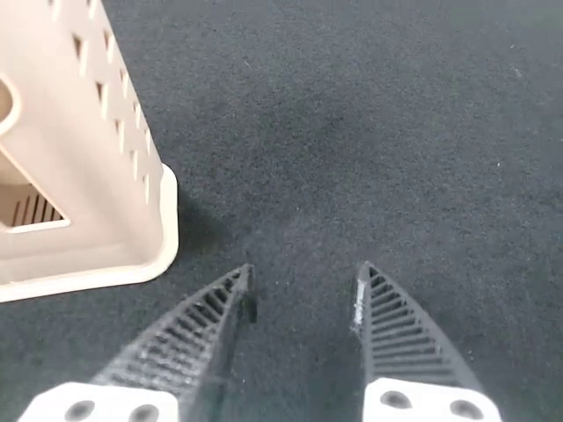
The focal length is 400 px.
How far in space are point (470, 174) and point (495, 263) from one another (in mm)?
49

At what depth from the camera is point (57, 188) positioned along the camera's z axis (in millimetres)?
121

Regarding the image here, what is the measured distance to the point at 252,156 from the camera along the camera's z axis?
213 mm

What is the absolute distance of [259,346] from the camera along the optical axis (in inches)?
6.48

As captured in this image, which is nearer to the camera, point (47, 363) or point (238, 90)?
point (47, 363)

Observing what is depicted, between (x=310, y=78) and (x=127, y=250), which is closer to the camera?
(x=127, y=250)

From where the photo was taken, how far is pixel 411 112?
0.747ft

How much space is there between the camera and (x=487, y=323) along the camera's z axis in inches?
6.63

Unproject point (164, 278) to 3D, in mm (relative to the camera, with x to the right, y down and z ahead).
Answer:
(-50, 33, 179)

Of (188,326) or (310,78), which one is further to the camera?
(310,78)

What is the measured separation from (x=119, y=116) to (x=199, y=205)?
73 mm

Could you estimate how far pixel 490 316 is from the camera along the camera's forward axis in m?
0.170

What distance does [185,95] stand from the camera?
0.236 metres

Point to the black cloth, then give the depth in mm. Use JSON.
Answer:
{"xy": [396, 132], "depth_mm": 220}

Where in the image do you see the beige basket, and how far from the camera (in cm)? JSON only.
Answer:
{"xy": [80, 185], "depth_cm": 12.3}

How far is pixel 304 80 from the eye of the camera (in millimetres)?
241

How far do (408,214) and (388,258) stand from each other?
26 millimetres

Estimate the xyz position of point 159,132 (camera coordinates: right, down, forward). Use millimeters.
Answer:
(-65, -41, 222)

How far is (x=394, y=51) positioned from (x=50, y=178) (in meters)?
0.215
